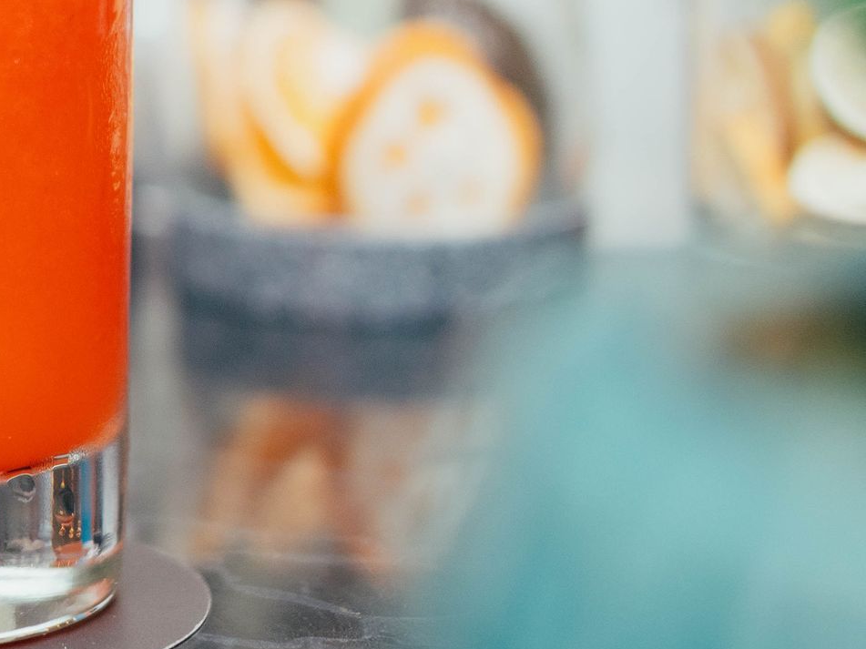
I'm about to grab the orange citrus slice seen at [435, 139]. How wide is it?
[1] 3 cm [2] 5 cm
2
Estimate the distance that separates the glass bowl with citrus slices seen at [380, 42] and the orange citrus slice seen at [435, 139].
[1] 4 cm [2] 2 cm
1
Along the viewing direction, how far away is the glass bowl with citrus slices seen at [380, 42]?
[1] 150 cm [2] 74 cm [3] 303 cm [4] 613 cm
2
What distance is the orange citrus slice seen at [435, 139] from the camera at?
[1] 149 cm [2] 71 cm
2
